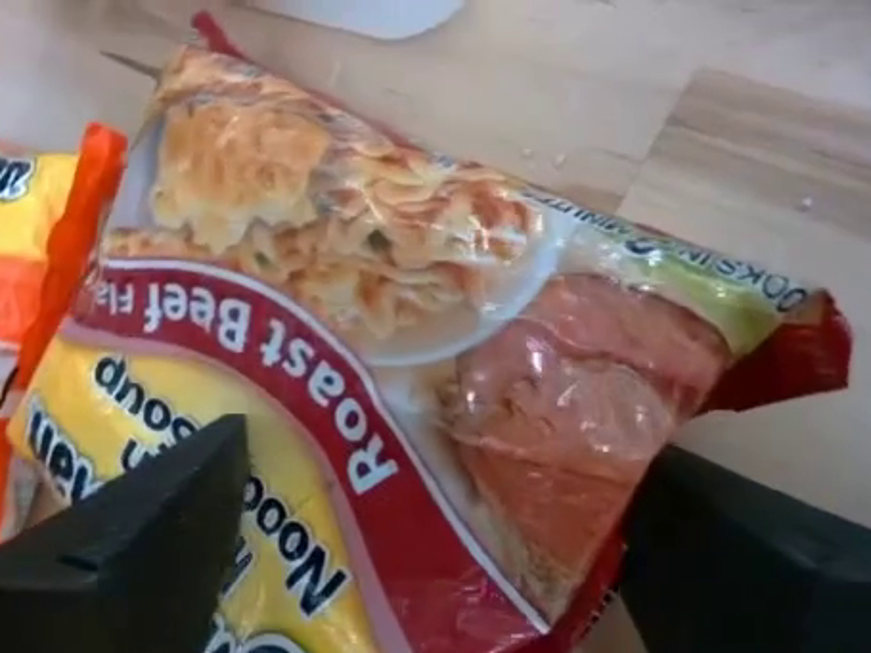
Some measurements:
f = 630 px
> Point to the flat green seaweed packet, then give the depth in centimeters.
I can't see the flat green seaweed packet here.
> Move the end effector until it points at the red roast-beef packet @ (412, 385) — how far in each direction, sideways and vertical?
The in-plane displacement between the gripper axis and the red roast-beef packet @ (412, 385) amounts to 0.4 cm left and 2.0 cm up.
